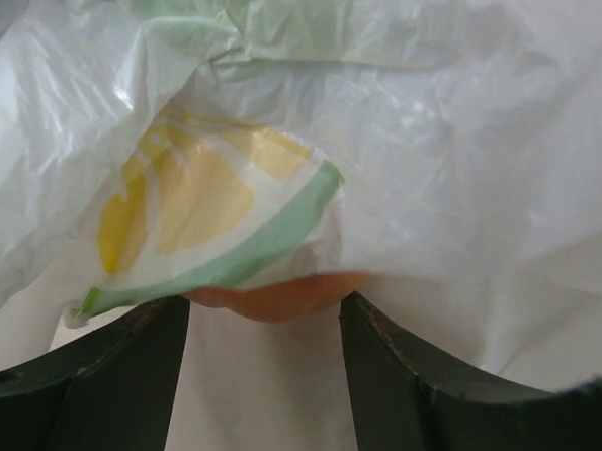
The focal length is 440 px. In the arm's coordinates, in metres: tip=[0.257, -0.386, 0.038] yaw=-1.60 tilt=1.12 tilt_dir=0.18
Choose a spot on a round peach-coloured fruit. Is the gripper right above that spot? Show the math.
Round peach-coloured fruit: at (272, 303)
Where the gripper would land: (262, 297)
Gap right in the picture ≈ 0.014 m
Gap up in the picture ≈ -0.004 m
Picture right, in the arm's axes = (cos(yaw), sin(yaw)) = (cos(-1.60), sin(-1.60)) = (-0.029, -1.000)
Picture up, in the arm's axes = (-sin(yaw), cos(yaw)) = (1.000, -0.029)
Move = gap right × picture right + gap up × picture up = 0.014 × (-0.029, -1.000) + (-0.004) × (1.000, -0.029) = (-0.004, -0.014) m
Target = tip + move = (0.257, -0.386) + (-0.004, -0.014) = (0.253, -0.400) m
Length of the move = √((-0.004)² + (-0.014)²) = 0.015 m
Lined up (within 0.02 m)? 0.015 < 0.02, so yes
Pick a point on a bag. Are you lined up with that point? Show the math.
Bag: at (123, 152)
Where the gripper would land: (262, 297)
Gap right in the picture ≈ -0.005 m
Gap up in the picture ≈ 0.028 m
Picture right, in the arm's axes = (cos(yaw), sin(yaw)) = (cos(-1.60), sin(-1.60)) = (-0.029, -1.000)
Picture up, in the arm's axes = (-sin(yaw), cos(yaw)) = (1.000, -0.029)
Move = gap right × picture right + gap up × picture up = -0.005 × (-0.029, -1.000) + 0.028 × (1.000, -0.029) = (0.028, 0.004) m
Target = tip + move = (0.257, -0.386) + (0.028, 0.004) = (0.285, -0.382) m
Length of the move = √(0.028² + 0.004²) = 0.028 m
Lined up (within 0.02 m)? 0.028 ≥ 0.02, so no
